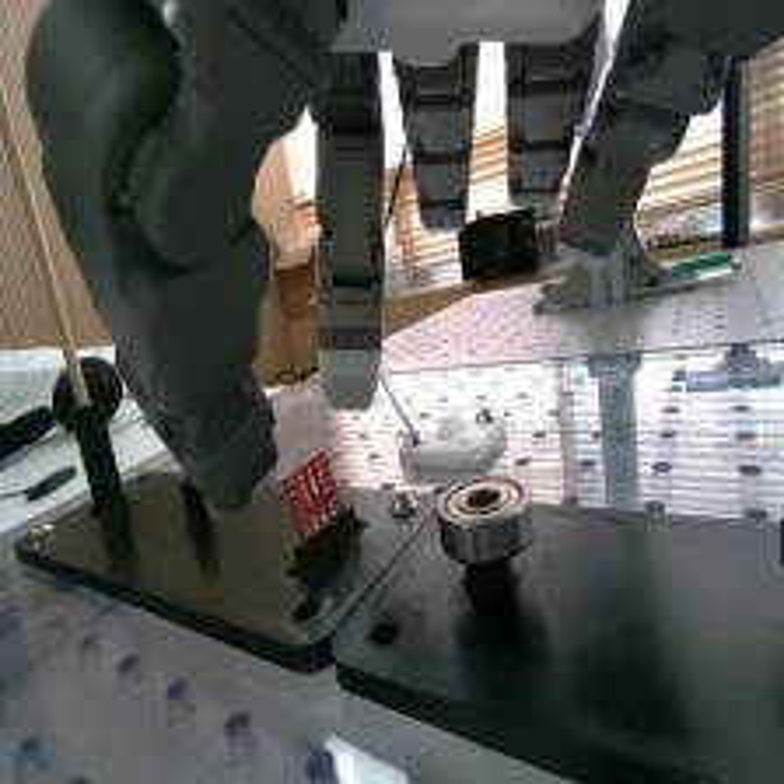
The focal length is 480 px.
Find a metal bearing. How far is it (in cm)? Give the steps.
Position in the image: (481, 519)
Edge pixels: (439, 527), (529, 514)
Size in the image = sqrt((529 - 439)^2 + (527 - 514)^2) = 91 px
Real size: about 2.1 cm
Depth = focal length * real size / size in the image = 480 * 2.1 / 91 = 11.1 cm
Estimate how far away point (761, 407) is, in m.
0.19
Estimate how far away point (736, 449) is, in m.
0.16
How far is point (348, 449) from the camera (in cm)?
25.4
